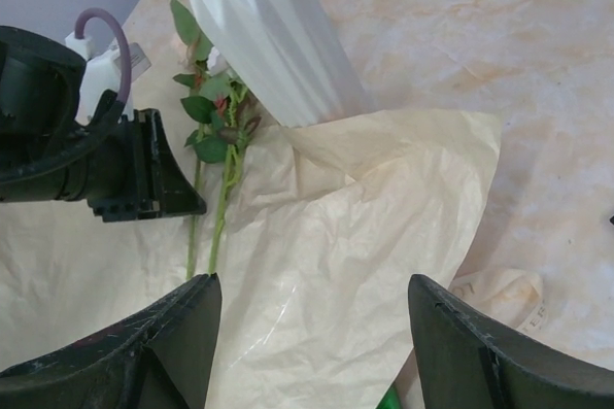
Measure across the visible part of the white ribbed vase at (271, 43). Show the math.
Real span ≈ 7.6 cm
Edge pixels: (230, 65), (326, 15)
Apparent span = √((326 − 230)² + (65 − 15)²) = 108 px
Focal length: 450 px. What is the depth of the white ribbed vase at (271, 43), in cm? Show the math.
Depth = focal length × real span ÷ apparent span = 450 × 7.6 ÷ 108 = 31.7 cm
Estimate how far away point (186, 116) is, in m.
0.55
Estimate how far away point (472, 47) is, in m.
0.43
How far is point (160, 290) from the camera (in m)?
0.46
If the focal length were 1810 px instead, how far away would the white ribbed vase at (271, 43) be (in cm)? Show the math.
Depth = focal length × real span ÷ apparent span = 1810 × 7.6 ÷ 108 = 127.4 cm
